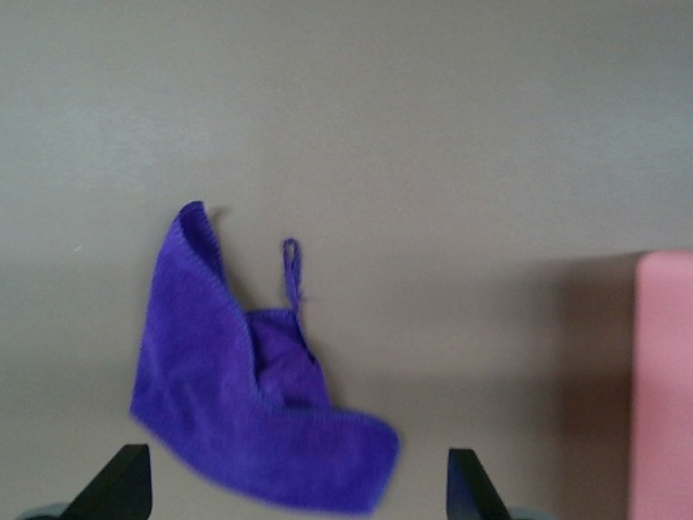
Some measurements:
Query: Find the depth of the point at (264, 200). I need it in meters.
Result: 0.331 m
Query: Estimate depth: the point at (231, 516). I need it in meters.
Result: 0.357 m
Query: Range to the point at (642, 348), in meters?
Result: 0.326 m
Query: How far does the camera sit from the point at (492, 292), in meters?
Result: 0.335 m
Query: What's the camera's distance to the point at (329, 60), in meters?
Result: 0.320 m
